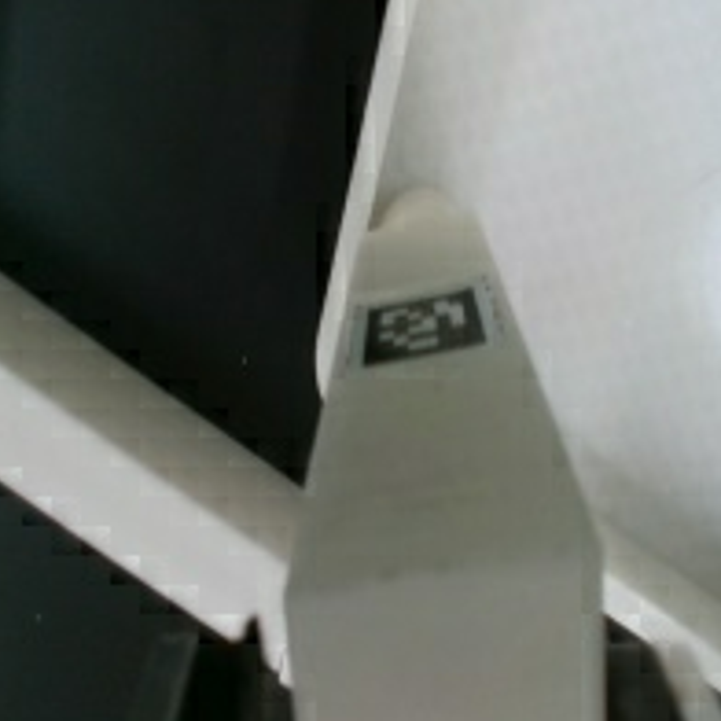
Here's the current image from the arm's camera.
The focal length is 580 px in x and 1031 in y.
Between pixel (340, 457) and pixel (524, 49), the greater distance from the camera belongs to pixel (524, 49).
The scene depth at pixel (649, 421) is 18.6 cm.
In the comparison between pixel (171, 134) and pixel (9, 542), the closer to the camera is pixel (171, 134).
